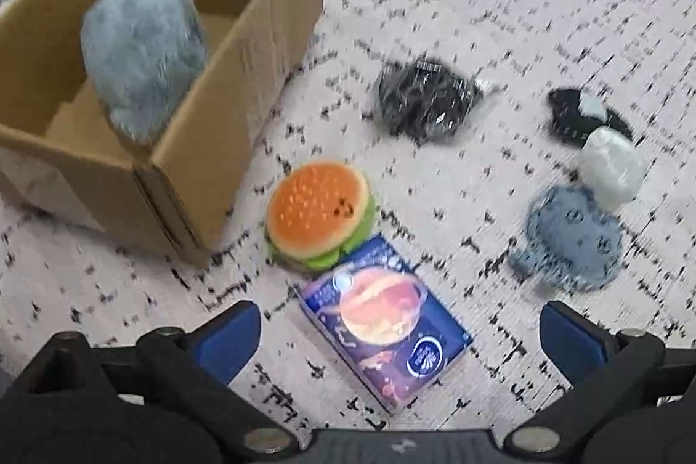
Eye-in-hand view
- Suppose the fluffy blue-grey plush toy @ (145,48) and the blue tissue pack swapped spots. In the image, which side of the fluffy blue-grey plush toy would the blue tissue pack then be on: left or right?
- Left
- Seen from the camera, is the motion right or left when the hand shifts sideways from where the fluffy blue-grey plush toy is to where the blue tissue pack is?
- Right
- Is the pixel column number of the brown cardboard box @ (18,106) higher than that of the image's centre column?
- No
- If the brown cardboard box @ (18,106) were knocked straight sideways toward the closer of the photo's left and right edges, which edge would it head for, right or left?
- Left
